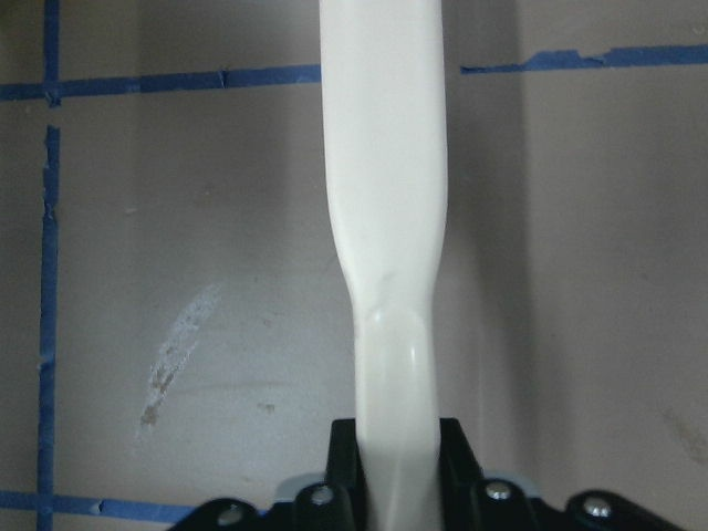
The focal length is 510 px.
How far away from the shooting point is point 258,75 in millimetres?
282

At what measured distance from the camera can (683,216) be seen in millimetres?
256

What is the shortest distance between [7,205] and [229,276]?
142mm

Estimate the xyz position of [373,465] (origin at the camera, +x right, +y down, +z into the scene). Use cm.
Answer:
(0.4, 5.2, 13.4)

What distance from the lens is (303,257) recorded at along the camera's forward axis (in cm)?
27.8

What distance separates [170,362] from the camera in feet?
0.933

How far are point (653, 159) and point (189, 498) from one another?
302mm

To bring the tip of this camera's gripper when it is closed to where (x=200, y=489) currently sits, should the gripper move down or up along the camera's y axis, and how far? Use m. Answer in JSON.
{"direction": "down", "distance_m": 0.064}

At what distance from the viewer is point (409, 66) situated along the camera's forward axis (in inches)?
5.71

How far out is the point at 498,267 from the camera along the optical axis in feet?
0.870

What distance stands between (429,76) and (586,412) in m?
0.193

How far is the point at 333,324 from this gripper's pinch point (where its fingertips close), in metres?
0.119

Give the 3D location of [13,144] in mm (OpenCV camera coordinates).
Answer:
(-201, -71, 301)

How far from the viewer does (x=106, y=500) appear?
0.285 m

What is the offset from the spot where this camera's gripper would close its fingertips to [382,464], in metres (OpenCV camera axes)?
(-0.005, -0.006, -0.027)

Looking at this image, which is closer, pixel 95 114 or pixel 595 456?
pixel 595 456

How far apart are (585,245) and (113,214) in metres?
0.257

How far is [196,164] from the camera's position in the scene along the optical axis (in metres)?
0.287

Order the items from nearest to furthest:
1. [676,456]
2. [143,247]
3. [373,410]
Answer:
[373,410], [676,456], [143,247]

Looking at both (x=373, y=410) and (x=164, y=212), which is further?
(x=164, y=212)

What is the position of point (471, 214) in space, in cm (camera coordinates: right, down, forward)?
(6.0, -2.7, 26.8)

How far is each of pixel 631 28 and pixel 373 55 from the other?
0.624 ft

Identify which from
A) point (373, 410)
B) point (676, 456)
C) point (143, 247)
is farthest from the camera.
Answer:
point (143, 247)

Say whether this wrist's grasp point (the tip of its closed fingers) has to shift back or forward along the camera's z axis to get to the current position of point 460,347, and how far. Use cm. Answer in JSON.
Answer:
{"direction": "forward", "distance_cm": 10.5}

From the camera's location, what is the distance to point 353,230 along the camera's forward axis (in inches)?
5.65

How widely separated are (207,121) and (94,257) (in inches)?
3.95

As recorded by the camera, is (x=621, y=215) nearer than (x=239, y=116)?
Yes
